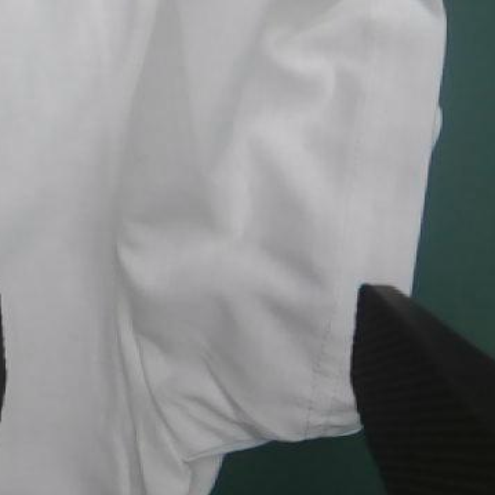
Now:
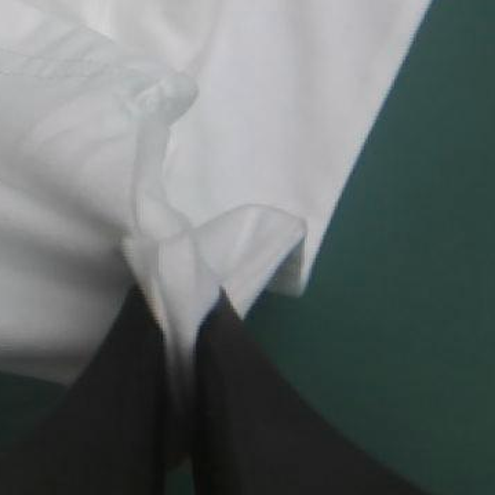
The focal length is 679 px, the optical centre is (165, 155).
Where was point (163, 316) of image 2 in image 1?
moved
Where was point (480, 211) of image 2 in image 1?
out of view
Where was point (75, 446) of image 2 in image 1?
on the gripper
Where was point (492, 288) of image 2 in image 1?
out of view
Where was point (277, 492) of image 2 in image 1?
on the gripper
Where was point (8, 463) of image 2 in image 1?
on the gripper
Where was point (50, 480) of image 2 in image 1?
on the gripper
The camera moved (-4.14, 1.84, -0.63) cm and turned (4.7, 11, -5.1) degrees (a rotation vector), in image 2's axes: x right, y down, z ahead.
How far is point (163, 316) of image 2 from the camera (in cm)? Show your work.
Same point in image 1: it moved, so can't triangulate
Depth by eye ≈ 10.4 cm
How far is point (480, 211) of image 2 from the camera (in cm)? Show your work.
Same point in image 1: out of view, so can't triangulate
Depth by eye ≈ 23.9 cm
